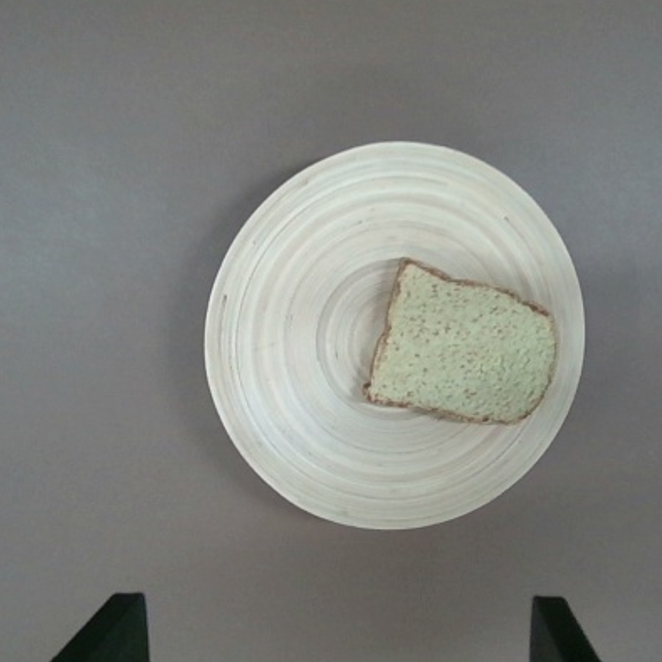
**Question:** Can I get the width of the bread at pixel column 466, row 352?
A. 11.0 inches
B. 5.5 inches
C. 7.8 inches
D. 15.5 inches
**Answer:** B

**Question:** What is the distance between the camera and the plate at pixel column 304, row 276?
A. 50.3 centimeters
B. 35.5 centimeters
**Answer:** A

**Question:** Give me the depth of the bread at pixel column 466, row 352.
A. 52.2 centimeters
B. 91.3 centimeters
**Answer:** A

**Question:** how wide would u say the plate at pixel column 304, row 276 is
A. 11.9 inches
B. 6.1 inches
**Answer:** A

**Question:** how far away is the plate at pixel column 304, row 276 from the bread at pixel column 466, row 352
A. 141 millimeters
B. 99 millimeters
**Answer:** A

